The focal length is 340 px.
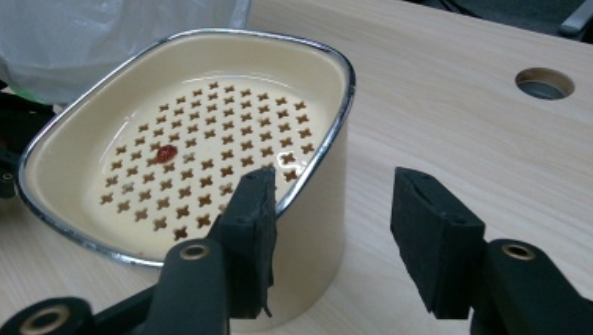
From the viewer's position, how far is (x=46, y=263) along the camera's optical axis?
277 mm

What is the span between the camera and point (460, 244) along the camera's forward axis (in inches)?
2.76

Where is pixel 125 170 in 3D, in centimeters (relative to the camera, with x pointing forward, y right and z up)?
(18.4, -9.1, -0.2)

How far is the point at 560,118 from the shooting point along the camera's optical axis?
29.3 centimetres

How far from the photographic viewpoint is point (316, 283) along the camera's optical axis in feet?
0.679

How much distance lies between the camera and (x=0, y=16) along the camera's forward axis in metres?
0.203

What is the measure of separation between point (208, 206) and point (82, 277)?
0.173m

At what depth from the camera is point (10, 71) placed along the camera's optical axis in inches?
9.29

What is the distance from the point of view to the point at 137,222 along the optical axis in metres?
0.162

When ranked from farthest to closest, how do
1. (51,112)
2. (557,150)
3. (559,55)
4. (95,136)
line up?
(559,55) > (51,112) > (557,150) > (95,136)

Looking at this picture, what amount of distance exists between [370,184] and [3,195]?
0.273 meters

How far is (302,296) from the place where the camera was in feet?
0.665

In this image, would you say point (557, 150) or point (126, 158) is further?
point (557, 150)

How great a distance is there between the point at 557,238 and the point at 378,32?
30.0 cm

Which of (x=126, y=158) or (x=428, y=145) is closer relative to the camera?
(x=126, y=158)

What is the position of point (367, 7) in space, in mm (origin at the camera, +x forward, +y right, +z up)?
(462, 96, 218)

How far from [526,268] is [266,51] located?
0.178m

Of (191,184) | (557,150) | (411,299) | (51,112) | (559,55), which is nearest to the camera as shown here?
(191,184)

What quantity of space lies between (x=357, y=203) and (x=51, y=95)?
243 mm

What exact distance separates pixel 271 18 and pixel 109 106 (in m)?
0.340

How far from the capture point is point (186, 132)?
7.67 inches

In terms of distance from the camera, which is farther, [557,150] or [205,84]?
[557,150]

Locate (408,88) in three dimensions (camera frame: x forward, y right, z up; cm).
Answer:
(34.6, 11.4, 8.0)
